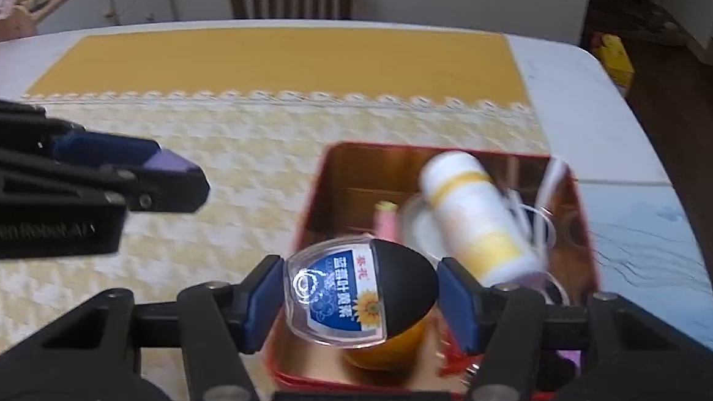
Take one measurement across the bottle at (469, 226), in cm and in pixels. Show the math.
True span ≈ 4.3 cm
Edge pixels: (445, 242), (506, 205)
Span in the image = √((506 − 445)² + (242 − 205)²) = 71 px
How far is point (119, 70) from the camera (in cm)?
55.8
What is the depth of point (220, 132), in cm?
44.6
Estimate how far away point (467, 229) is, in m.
0.255
